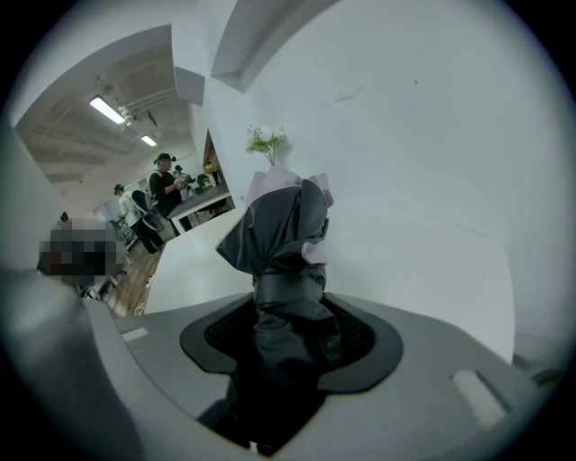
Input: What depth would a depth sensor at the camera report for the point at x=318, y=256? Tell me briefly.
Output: 0.095 meters, roughly.
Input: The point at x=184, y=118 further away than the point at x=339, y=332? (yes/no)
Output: Yes
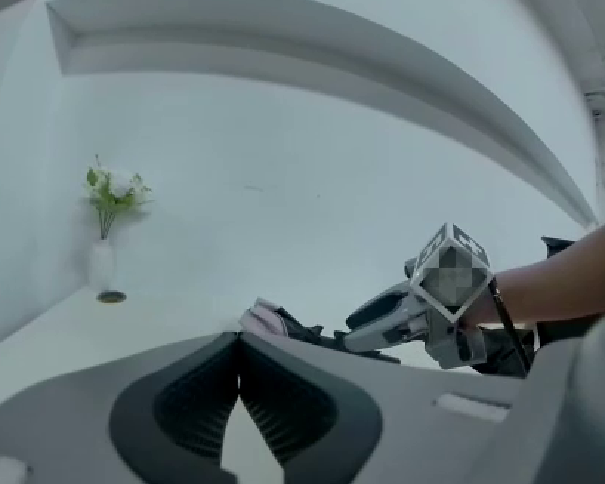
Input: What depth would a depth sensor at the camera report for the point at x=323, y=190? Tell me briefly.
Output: 0.596 meters, roughly.
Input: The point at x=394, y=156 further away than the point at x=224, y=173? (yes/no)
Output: Yes
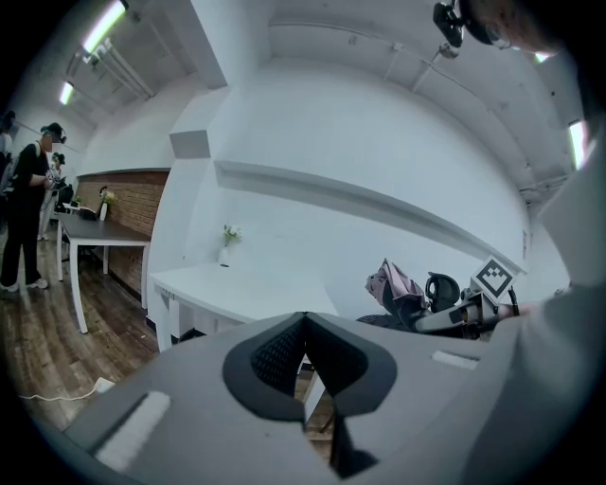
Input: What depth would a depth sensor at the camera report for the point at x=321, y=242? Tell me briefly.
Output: 1.011 meters, roughly.
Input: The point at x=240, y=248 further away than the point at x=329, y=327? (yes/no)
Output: Yes
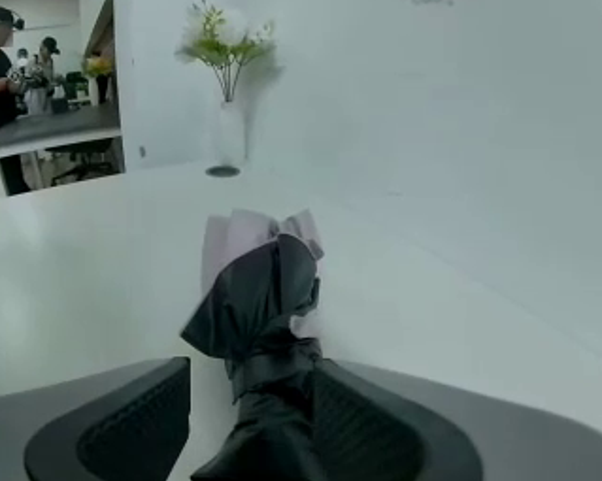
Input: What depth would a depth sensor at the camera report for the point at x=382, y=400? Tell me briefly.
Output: 0.080 meters, roughly.
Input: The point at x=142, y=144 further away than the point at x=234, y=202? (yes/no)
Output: Yes
